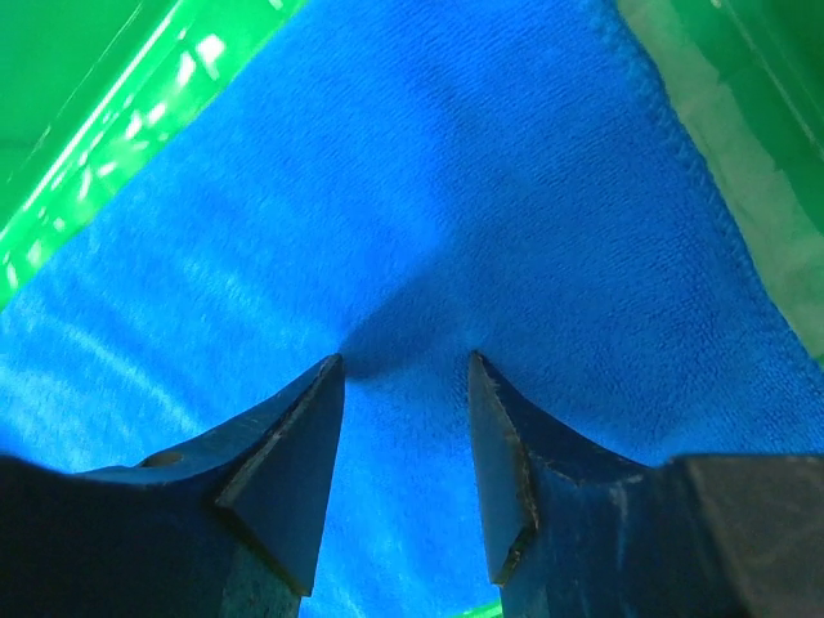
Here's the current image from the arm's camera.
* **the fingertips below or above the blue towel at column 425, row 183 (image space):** below
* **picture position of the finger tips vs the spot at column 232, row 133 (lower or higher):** lower
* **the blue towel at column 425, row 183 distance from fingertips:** 2 in
